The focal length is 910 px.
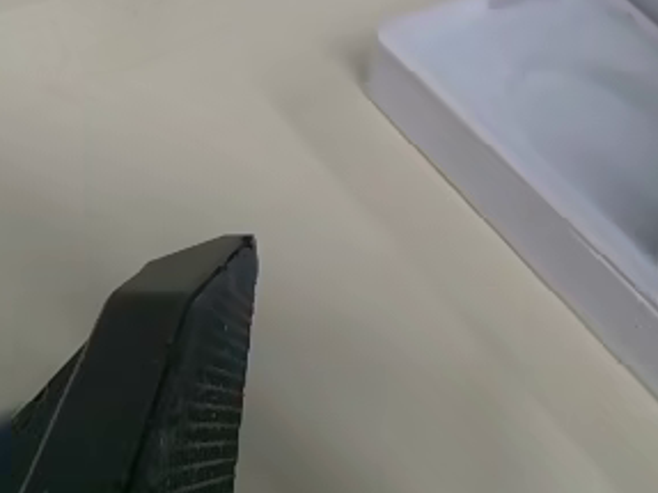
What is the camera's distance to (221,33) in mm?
244

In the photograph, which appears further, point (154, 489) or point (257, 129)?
point (257, 129)

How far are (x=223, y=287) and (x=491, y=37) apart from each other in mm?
189

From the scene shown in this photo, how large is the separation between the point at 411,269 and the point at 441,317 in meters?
0.014

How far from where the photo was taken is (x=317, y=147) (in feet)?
0.731

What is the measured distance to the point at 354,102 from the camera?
235 mm

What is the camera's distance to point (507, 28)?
26.1 centimetres

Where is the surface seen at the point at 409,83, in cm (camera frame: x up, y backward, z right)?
(4.1, -22.7, 2.1)

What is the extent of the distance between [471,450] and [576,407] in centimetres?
2.6

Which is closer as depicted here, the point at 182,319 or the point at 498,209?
the point at 182,319

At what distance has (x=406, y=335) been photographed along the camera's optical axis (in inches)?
7.53

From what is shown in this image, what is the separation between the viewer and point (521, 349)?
0.193m

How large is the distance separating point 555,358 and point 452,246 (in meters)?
0.035

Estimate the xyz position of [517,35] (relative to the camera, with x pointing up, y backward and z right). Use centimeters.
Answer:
(6.2, -26.0, 5.5)

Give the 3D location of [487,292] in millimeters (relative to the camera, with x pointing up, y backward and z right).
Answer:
(-10, -202, 36)

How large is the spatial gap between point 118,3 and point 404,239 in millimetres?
106

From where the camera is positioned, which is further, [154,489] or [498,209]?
[498,209]

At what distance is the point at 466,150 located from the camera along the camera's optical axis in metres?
0.218

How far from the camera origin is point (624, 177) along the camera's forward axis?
22.8 centimetres

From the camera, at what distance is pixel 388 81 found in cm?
23.1

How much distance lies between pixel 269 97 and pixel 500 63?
0.221 ft
